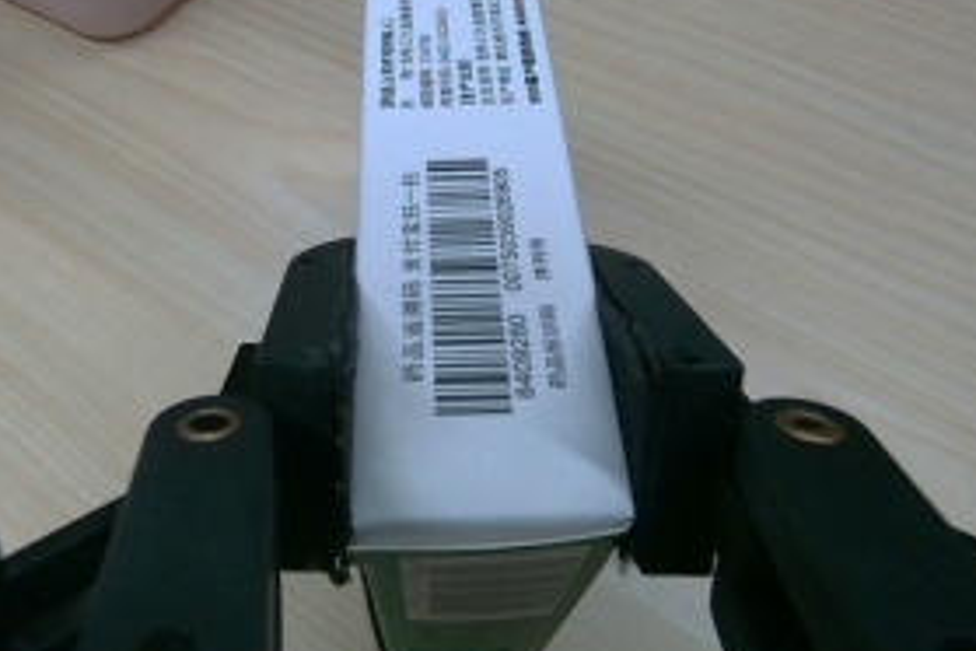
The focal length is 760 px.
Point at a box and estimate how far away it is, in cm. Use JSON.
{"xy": [488, 474], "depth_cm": 7.9}
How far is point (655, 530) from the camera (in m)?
0.077
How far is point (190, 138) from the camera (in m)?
0.246
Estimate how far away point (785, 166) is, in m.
0.237
